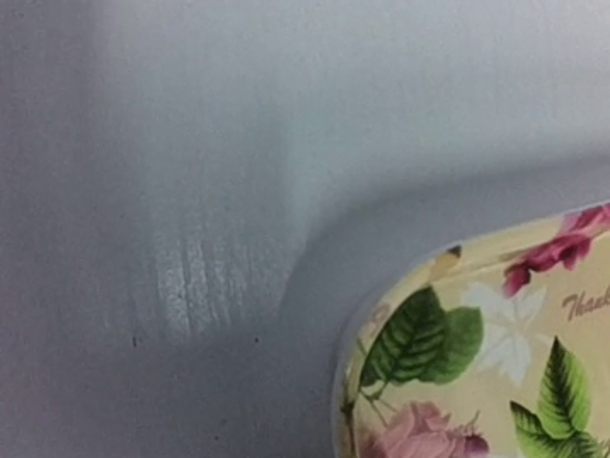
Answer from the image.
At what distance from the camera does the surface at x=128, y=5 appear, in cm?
Approx. 7.7 cm.
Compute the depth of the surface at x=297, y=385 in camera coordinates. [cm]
Approx. 9.3 cm.
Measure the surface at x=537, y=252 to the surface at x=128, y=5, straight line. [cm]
Approx. 8.4 cm.
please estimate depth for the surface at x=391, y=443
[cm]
Approx. 9.6 cm.
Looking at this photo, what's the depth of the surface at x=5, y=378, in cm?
Approx. 7.7 cm.
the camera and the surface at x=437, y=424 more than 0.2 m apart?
No.
